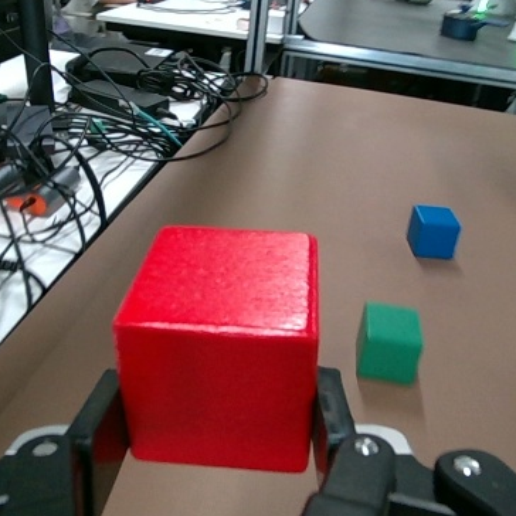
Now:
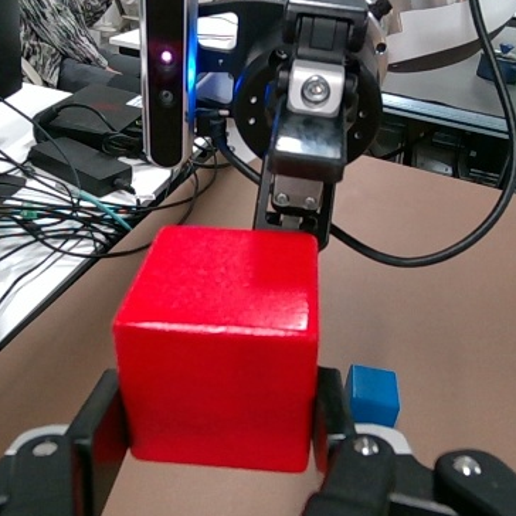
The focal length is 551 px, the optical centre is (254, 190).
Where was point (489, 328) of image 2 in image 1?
[506, 194]
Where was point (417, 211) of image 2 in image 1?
[422, 125]
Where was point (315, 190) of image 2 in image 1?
moved
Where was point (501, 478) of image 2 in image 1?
on the gripper
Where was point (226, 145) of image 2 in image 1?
moved
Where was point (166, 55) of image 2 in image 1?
moved
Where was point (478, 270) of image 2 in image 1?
[485, 159]
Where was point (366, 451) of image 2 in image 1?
on the gripper
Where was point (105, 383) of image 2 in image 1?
on the gripper
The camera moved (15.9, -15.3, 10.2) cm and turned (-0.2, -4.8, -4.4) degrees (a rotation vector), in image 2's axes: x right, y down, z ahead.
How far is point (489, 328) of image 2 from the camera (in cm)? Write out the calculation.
In image 1: (506, 194)
Lens distortion: small
Corrected for the turn = (506, 194) rotated by (0.2, 4.8, 4.4) degrees = (563, 214)
Disparity in y = 214 − 328 = -114 px
Pixels from centre = 214 − 190 = 24 px
Depth = (focal length × move down − pixels from centre × move ahead) ÷ disparity = (551 × (-15.3) − 24 × 10.2) ÷ (-114) = (-8430.3 − 244.8) ÷ (-114) = -8675.1 ÷ (-114) = 76.1 cm
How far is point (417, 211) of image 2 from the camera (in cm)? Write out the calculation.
In image 1: (422, 125)
Lens distortion: small
Corrected for the turn = (422, 125) rotated by (0.2, 4.8, 4.4) degrees = (479, 136)
Disparity in y = 136 − 211 = -75 px
Pixels from centre = 136 − 190 = -54 px
Depth = (focal length × move down − pixels from centre × move ahead) ÷ disparity = (551 × (-15.3) − (-54) × 10.2) ÷ (-75) = (-8430.3 − (-550.8)) ÷ (-75) = -7879.5 ÷ (-75) = 105.1 cm
